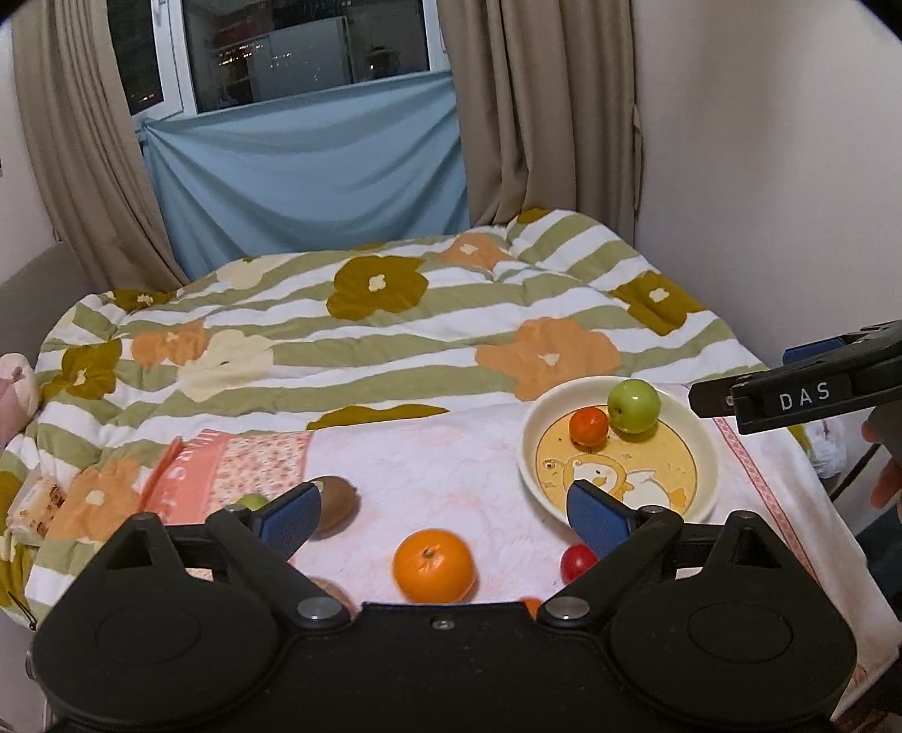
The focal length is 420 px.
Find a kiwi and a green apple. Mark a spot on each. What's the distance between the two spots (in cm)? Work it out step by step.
Kiwi: at (339, 499), depth: about 34.4 cm
Green apple: at (634, 403), depth: about 37.3 cm
Difference in the image plane: about 28.2 cm
Depth difference = 37.3 - 34.4 = 2.9 cm
Distance = sqrt(difference in the image plane^2 + depth difference^2) = sqrt(28.2^2 + 2.9^2) = 28.3 cm
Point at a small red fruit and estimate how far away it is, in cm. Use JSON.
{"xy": [578, 558], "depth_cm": 28.6}
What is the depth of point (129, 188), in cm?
100.7
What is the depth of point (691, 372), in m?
0.691
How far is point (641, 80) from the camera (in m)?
1.002
